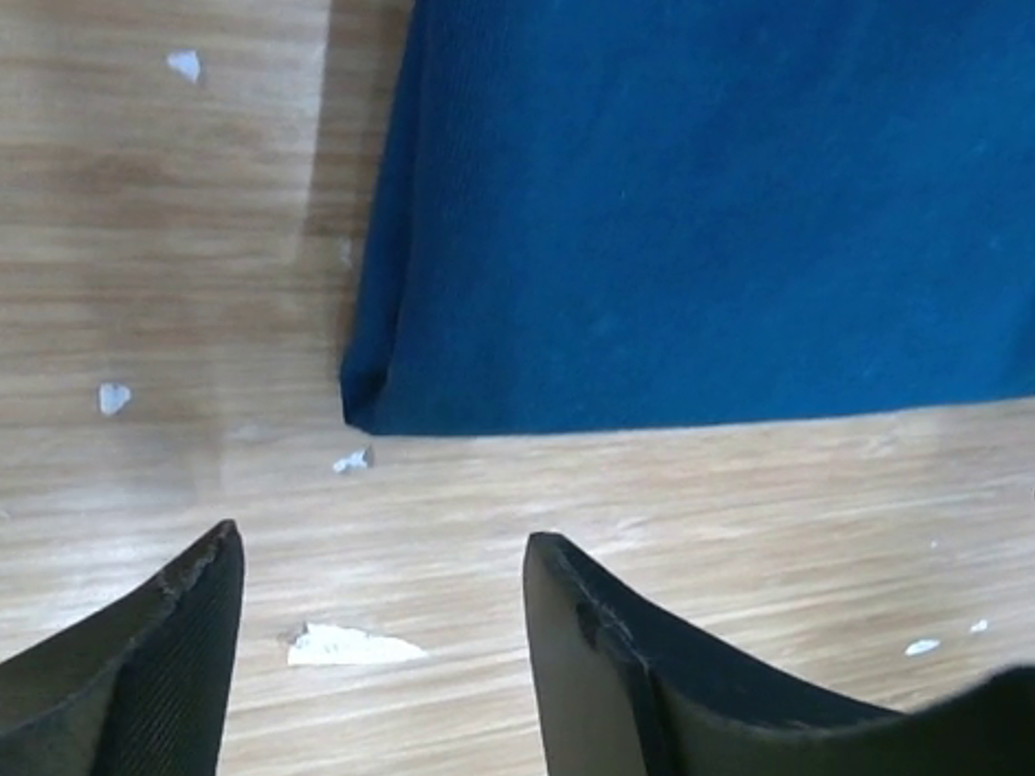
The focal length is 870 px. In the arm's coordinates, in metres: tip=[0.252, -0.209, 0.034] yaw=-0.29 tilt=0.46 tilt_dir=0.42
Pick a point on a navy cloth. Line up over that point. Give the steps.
Navy cloth: at (726, 161)
Going straight down, the gripper lands at: (344, 468)
Gap right in the image ≈ 0.062 m
Gap up in the image ≈ 0.058 m
Image right, in the arm's axes = (cos(yaw), sin(yaw)) = (cos(-0.29), sin(-0.29)) = (0.958, -0.286)
Image up, in the arm's axes = (-sin(yaw), cos(yaw)) = (0.286, 0.958)
Move = gap right * image right + gap up * image up = 0.062 * (0.958, -0.286) + 0.058 * (0.286, 0.958) = (0.076, 0.038) m
Goal = tip + move = (0.252, -0.209) + (0.076, 0.038) = (0.328, -0.171) m
Distance to move = sqrt(0.076^2 + 0.038^2) = 0.085 m
Lined up before the move (within 0.02 m)? 0.085 >= 0.02, so no
